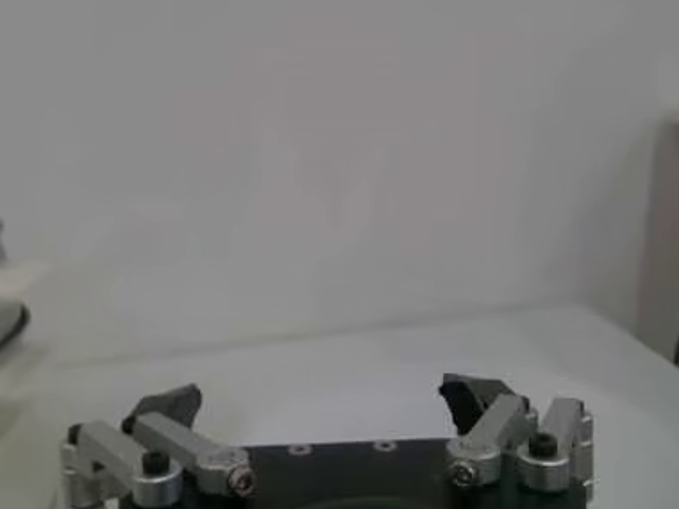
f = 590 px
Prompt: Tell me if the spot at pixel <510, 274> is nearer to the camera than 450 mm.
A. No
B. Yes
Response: A. No

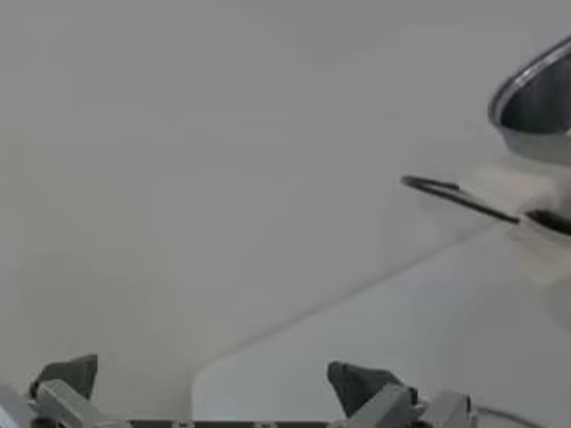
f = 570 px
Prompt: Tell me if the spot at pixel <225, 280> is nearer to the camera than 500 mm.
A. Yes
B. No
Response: B. No

